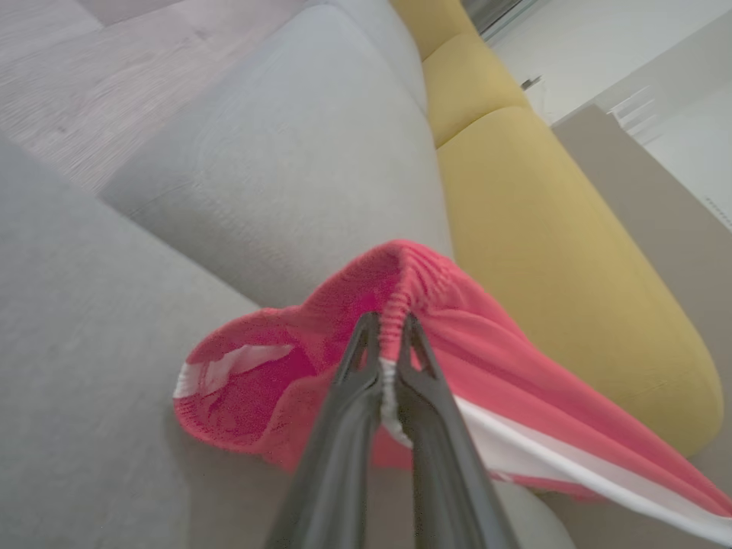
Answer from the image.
Going straight from the surface at 110,49 to the surface at 155,459 covers 38.3 inches.
The distance from the surface at 105,461 to the surface at 562,61 is 89.7 inches.
The camera sees the surface at 562,61 at a depth of 71.1 inches.
Looking at the surface at 246,24 and the surface at 110,49, the one further back is the surface at 246,24.
In this image, the depth of the surface at 155,459 is roughly 7.2 inches.
Ranking the surface at 43,511 and the surface at 105,461 by depth, the farther comes out as the surface at 105,461.
The straight-line distance between the surface at 530,33 and the surface at 246,24 is 70.9 inches.
